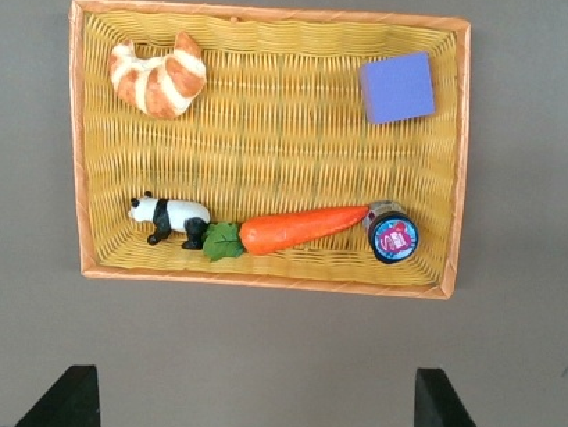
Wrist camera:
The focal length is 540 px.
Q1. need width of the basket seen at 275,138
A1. About 28.1 cm

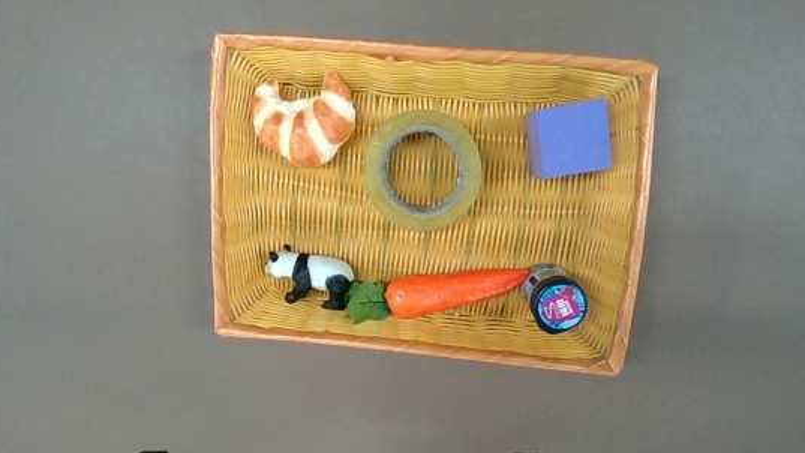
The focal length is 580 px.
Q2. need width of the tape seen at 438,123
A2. About 10.8 cm

